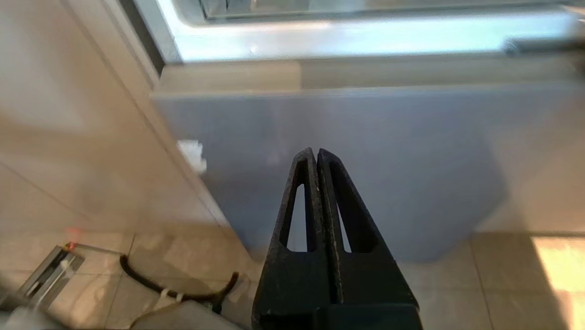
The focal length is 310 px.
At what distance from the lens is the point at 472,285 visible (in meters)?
0.904

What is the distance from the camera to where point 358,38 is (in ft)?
1.332

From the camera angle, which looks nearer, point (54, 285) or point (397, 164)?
point (397, 164)

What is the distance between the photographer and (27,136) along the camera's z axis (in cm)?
60.6

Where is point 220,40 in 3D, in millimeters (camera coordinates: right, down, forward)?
(-96, -165, 411)

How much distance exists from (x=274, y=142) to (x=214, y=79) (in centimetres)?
12.5

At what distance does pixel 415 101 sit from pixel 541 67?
165 millimetres

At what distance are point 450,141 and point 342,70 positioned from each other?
0.201 m

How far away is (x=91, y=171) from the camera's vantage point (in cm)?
72.3

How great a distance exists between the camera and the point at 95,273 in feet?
3.606

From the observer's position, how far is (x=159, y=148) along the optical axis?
639mm

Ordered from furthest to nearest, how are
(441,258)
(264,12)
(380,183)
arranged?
(441,258), (380,183), (264,12)

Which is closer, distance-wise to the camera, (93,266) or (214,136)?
(214,136)

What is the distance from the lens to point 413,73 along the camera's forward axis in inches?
15.78

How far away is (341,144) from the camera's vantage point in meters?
0.471

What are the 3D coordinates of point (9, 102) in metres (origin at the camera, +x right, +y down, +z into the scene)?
(-0.493, -0.109, 0.529)

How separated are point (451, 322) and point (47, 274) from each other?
1348mm

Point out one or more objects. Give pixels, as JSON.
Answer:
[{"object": "cable", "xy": [175, 293]}]
